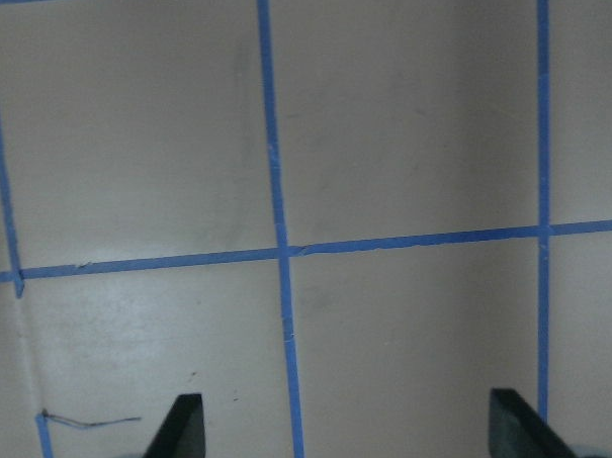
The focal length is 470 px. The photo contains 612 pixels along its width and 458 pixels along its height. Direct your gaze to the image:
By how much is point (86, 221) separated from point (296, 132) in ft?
0.68

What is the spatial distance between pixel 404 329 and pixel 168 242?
9.16 inches

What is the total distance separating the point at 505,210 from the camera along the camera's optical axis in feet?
1.39

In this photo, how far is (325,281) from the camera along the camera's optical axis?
43.4 cm

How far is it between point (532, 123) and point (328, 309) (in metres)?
0.25

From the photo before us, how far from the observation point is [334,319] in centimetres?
44.0

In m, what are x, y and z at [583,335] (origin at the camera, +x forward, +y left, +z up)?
(0.441, -0.262, -0.101)

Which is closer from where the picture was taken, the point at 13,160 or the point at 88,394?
the point at 13,160

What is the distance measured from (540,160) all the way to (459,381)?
219 millimetres

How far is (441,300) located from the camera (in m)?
0.44

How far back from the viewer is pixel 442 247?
42.9cm

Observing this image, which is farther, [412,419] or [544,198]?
[412,419]

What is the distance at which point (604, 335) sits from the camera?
0.44 metres

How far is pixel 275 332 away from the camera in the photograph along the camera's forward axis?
1.449 ft

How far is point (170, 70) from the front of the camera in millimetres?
406

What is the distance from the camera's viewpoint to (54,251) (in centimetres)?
43.0

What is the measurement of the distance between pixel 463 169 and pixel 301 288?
0.18m

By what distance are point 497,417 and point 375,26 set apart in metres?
0.35

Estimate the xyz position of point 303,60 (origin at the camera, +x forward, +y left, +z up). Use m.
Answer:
(0.405, 0.002, 0.145)

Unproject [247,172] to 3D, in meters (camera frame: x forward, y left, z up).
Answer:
(0.419, 0.052, 0.050)
